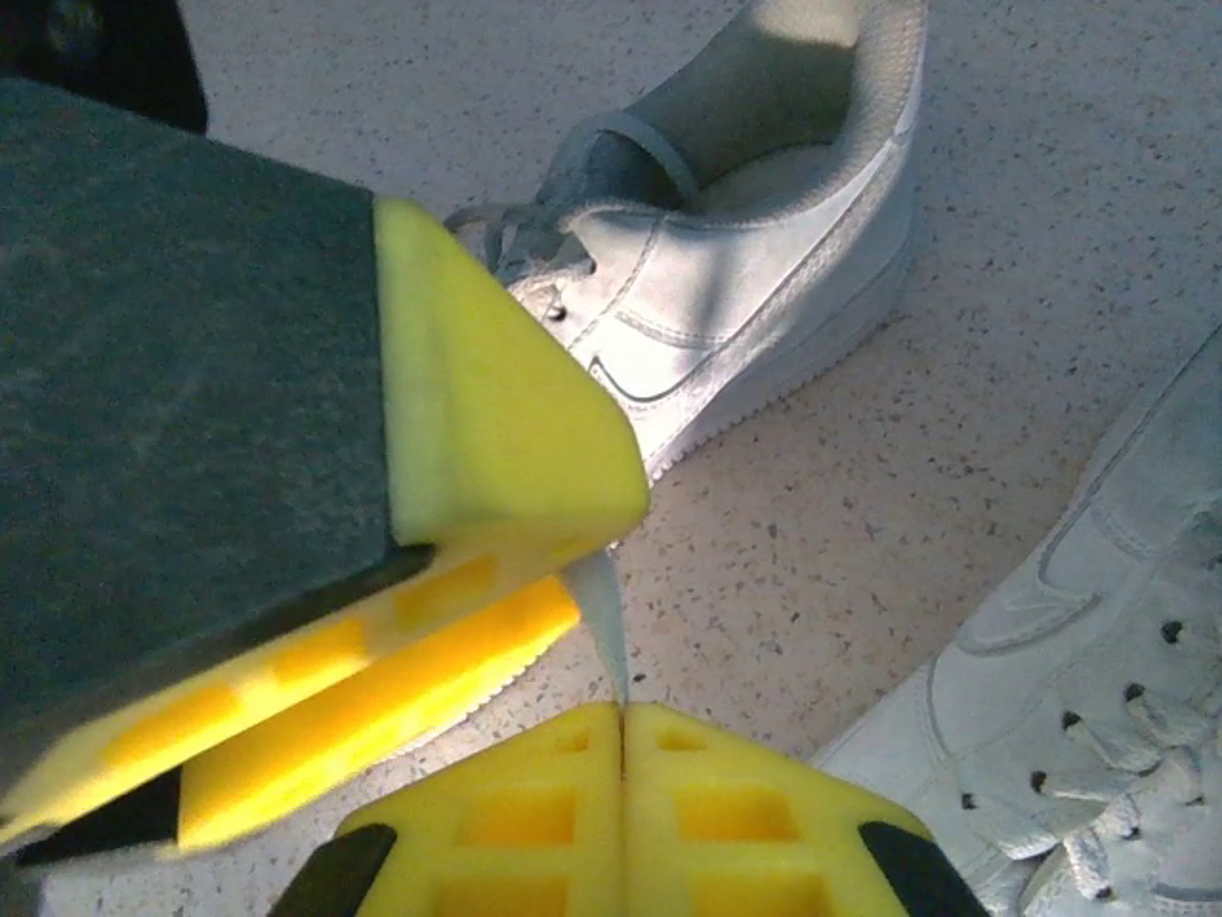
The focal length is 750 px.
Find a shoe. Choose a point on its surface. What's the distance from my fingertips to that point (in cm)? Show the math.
Where the fingertips would meet: at (624, 744), depth ≈ 9.3 cm
Shoe: at (711, 239), depth ≈ 17.8 cm
Forward = object depth - fingertip depth = 17.8 - 9.3 = 8.5 cm
Right of the fingertips ≈ 2.2 cm
Down from the fingertips ≈ -8.9 cm
Total distance = √(forward² + right² + down²) = √(8.5² + 2.2² + (-8.9)²) = 12.5 cm
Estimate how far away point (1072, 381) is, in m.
0.249
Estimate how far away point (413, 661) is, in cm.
9.9
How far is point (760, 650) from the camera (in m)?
0.239
